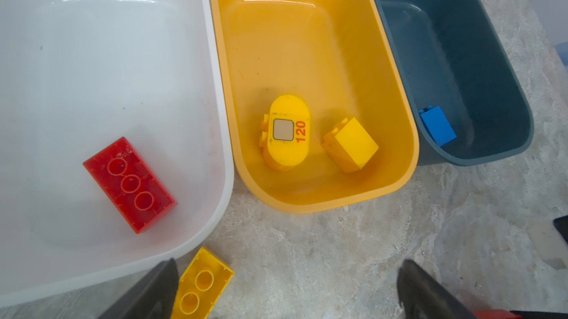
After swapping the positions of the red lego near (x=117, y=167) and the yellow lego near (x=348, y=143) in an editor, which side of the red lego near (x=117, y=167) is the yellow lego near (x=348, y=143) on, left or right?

Left.

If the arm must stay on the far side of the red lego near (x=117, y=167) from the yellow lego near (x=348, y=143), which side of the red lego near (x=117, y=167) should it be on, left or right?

Left.

